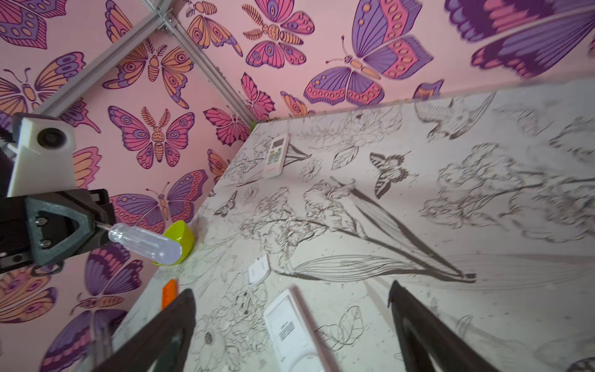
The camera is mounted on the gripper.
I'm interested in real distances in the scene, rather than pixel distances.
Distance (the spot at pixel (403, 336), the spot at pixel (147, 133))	71.7 centimetres
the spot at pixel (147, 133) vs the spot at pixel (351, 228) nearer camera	the spot at pixel (351, 228)
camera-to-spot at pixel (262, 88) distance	66.2 centimetres
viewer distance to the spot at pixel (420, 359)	7.9 centimetres
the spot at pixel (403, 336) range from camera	8.6 centimetres
